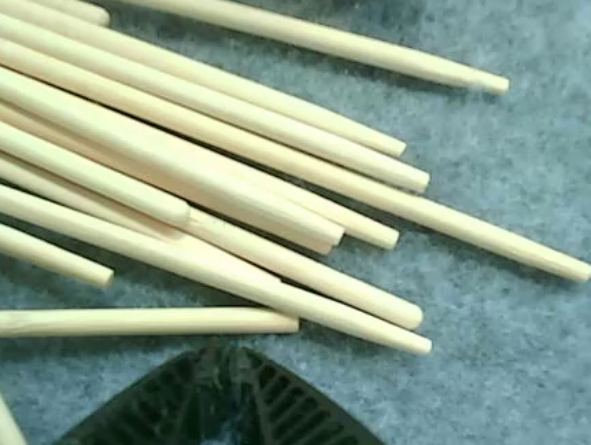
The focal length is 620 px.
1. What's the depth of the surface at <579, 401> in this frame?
About 0.139 metres
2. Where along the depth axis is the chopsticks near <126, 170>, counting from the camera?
About 0.134 metres
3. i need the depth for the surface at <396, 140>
About 0.139 metres
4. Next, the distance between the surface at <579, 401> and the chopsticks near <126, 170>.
About 0.112 metres
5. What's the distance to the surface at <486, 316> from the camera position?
About 0.141 metres
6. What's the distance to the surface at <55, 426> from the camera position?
About 0.129 metres
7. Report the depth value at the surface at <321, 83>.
About 0.147 metres
